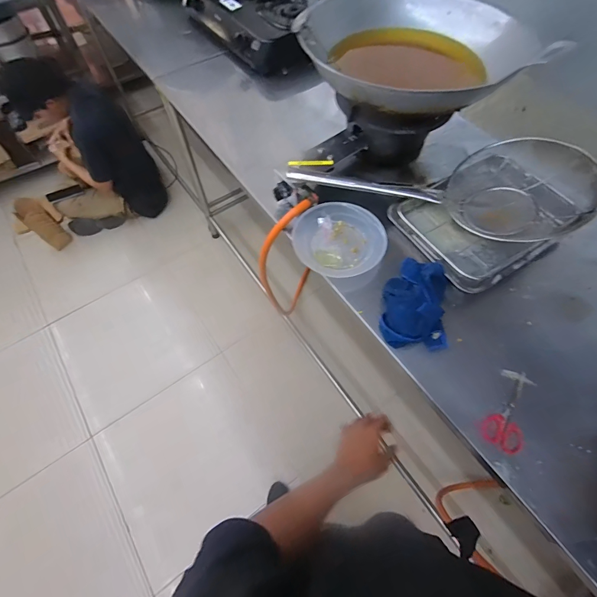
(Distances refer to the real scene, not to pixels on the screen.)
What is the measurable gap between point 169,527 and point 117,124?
6.423ft

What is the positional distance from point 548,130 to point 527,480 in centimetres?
112.2

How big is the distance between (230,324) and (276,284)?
16.49 inches

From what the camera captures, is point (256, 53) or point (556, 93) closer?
point (556, 93)

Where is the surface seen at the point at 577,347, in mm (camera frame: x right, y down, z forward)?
(565, 95, 701)

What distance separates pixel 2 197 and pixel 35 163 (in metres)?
0.283

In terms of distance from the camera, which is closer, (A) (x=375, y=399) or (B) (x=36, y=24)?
(A) (x=375, y=399)

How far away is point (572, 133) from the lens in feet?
3.541

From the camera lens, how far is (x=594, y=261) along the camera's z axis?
785mm

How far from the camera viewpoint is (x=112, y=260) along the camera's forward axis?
6.918 feet

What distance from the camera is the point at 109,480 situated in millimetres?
1478

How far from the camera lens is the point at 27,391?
162.9 cm

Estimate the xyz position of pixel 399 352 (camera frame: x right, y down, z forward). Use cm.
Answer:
(20.3, 10.5, 69.6)

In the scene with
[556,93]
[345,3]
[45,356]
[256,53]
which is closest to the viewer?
[345,3]

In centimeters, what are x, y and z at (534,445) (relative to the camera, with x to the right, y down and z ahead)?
(41.4, 25.5, 61.9)

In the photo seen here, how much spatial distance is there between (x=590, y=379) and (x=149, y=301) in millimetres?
2222

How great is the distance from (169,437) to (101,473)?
29.4cm

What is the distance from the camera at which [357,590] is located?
35.8 cm

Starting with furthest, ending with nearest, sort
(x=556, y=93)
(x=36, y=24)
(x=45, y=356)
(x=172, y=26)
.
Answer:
(x=36, y=24) > (x=45, y=356) > (x=172, y=26) > (x=556, y=93)

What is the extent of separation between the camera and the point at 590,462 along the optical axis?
609 mm

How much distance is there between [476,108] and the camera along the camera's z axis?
1.237m

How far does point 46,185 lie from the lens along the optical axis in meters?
2.243
